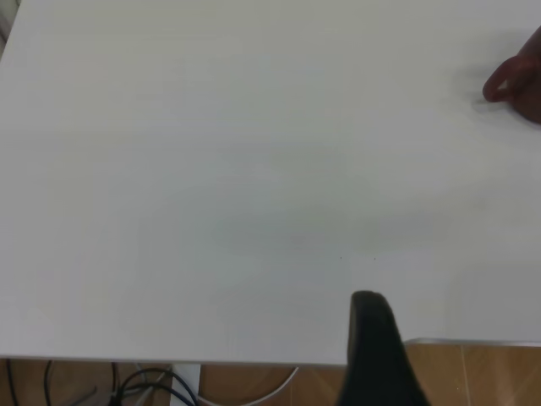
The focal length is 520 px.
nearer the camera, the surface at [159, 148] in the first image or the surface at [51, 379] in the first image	The surface at [159, 148] in the first image
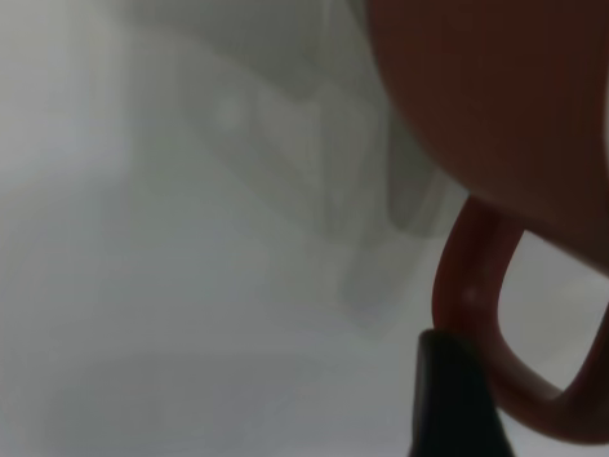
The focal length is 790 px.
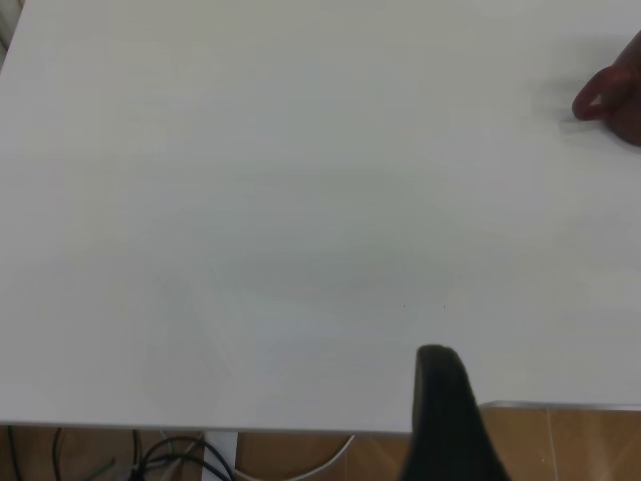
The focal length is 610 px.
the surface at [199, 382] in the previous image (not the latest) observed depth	21.4 centimeters
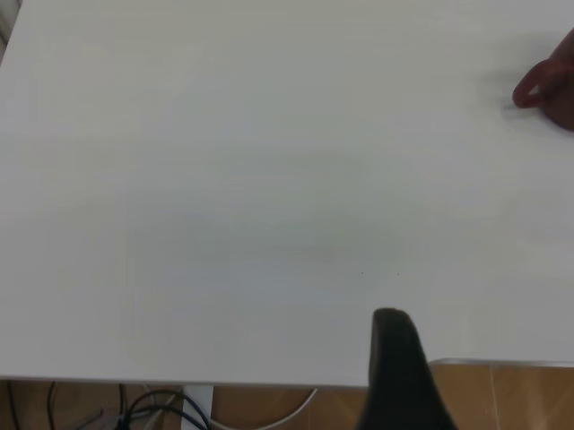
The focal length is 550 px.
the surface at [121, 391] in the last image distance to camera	127.0 centimeters
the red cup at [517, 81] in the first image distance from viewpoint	52.6 centimeters
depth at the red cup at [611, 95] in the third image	52.5 centimeters
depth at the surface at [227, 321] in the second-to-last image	50.0 centimeters
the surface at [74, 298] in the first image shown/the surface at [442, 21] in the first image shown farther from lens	The surface at [442, 21] in the first image shown
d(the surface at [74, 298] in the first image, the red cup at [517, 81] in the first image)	48.3 centimeters
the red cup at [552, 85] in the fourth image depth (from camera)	52.5 centimeters
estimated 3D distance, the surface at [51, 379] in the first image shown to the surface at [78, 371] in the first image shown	6.4 centimeters
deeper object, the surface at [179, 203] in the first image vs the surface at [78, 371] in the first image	The surface at [78, 371] in the first image
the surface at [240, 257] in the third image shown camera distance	52.4 centimeters
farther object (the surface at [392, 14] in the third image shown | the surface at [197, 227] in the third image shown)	The surface at [392, 14] in the third image shown
